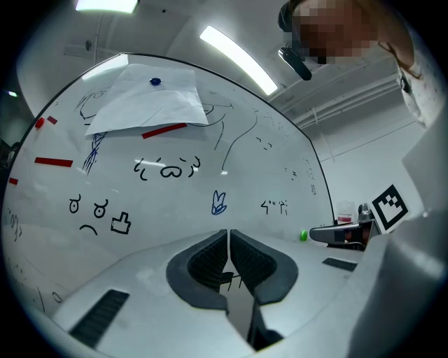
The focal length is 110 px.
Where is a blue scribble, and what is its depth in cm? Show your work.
Location: (218, 208)
Edge pixels: (218, 214), (220, 194)
Span in the image = sqrt((220 - 218)^2 + (214 - 194)^2) = 20 px
Physical span ≈ 3.0 cm
Distance from the camera = focal length * physical span / span in the image = 110 * 3.0 / 20 = 16.5 cm
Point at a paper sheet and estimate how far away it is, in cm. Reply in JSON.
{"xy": [180, 108], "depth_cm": 18.6}
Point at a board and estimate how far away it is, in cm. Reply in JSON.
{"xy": [226, 180], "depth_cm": 17.7}
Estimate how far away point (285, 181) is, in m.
0.261
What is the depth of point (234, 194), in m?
0.176
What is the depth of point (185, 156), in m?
0.158
